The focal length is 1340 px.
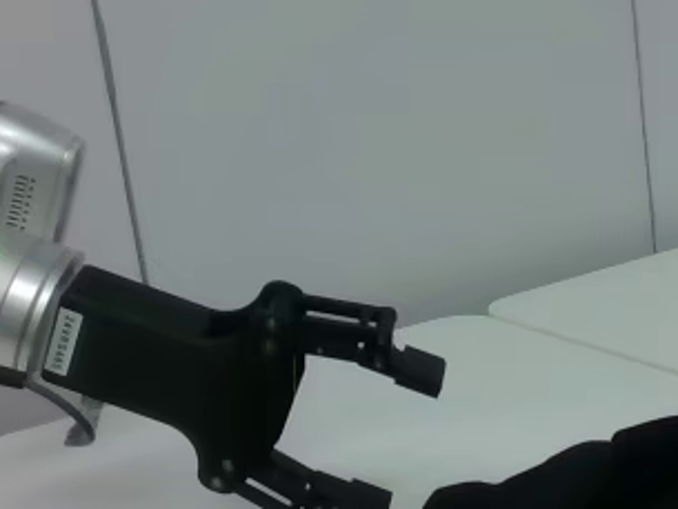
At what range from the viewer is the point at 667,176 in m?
1.02

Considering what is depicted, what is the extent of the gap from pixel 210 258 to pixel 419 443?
0.26 meters

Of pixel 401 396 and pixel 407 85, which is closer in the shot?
pixel 401 396

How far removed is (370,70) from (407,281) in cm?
15.3

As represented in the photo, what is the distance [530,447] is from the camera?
25.84 inches

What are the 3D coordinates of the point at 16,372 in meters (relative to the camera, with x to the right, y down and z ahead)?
(-0.127, 0.047, 0.546)

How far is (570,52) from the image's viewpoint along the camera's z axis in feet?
3.16

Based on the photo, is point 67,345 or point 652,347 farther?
point 652,347

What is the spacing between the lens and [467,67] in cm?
93.6

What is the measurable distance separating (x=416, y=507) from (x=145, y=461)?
0.18m

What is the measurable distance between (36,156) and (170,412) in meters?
0.12

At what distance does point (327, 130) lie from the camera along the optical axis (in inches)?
35.76

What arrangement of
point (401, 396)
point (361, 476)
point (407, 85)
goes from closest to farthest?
1. point (361, 476)
2. point (401, 396)
3. point (407, 85)

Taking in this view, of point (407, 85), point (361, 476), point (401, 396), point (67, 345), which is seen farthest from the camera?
point (407, 85)

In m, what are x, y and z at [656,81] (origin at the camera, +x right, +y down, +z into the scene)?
(0.238, -0.130, 0.996)

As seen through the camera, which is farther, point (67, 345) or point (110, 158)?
point (110, 158)

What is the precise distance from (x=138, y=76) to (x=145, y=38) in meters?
0.02

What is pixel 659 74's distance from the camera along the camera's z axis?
0.99 metres

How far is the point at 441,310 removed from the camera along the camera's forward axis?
3.170ft

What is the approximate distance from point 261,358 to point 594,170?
1.699ft

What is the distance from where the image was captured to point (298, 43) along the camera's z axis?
889 mm

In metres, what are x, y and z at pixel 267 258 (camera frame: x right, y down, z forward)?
(-0.048, 0.003, 0.910)

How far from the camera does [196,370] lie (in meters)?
0.53
